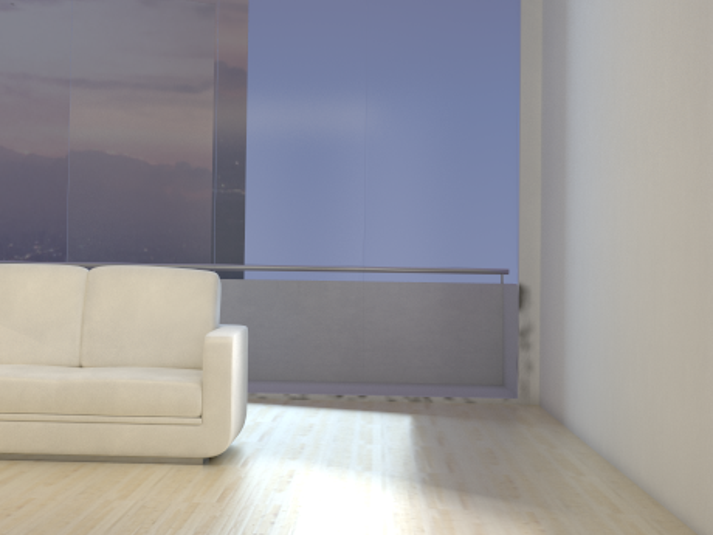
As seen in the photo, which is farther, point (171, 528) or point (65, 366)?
point (65, 366)

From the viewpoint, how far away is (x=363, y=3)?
9099 mm

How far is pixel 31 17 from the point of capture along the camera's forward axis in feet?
48.2

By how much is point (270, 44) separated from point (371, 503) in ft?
15.4

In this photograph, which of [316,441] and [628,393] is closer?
[628,393]

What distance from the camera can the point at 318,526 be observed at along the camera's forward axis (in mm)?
4591

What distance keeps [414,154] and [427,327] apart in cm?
115

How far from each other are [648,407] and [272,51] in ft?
14.7

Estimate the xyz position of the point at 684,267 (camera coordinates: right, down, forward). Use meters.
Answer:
(1.13, 0.00, 4.84)

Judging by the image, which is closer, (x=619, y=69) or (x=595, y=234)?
(x=619, y=69)

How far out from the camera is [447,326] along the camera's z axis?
9.09 meters

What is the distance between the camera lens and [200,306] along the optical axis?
21.5ft

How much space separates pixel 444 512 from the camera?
4.92 metres

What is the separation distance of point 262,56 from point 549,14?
1900 millimetres

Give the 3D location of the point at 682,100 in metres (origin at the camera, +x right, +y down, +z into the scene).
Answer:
(1.14, -0.59, 4.88)

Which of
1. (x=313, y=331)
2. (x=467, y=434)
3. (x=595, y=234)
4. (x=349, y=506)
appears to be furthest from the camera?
(x=313, y=331)

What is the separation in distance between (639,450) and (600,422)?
37.4 inches

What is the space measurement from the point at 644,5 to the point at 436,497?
213 cm

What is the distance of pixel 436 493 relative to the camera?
5328 millimetres

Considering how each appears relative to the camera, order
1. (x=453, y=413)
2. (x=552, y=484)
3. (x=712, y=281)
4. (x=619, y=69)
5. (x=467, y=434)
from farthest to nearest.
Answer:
(x=453, y=413)
(x=467, y=434)
(x=619, y=69)
(x=552, y=484)
(x=712, y=281)

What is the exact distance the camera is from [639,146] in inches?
223

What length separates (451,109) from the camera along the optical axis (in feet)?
29.8

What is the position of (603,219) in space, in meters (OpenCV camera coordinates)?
(1.16, -0.23, 6.54)
